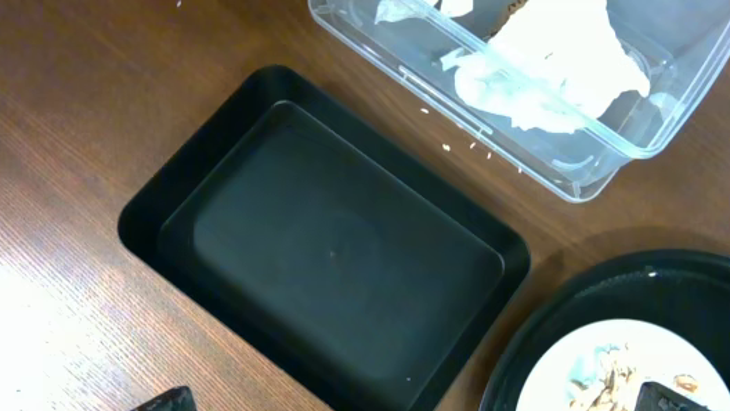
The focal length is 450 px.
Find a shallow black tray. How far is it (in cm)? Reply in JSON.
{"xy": [356, 269], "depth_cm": 37.4}
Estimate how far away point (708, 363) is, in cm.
36.7
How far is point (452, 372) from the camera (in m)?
0.35
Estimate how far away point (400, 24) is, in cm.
38.0
